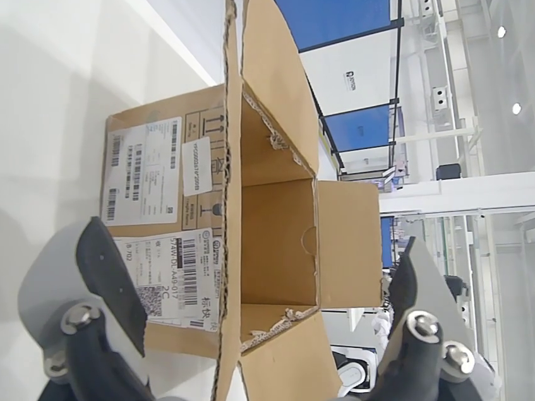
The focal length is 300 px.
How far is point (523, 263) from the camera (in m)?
5.27
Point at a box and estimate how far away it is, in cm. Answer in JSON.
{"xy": [269, 249], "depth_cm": 54.1}
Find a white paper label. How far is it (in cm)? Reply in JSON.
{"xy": [140, 191], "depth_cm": 28.5}
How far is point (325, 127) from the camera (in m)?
4.42
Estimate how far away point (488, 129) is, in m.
5.23
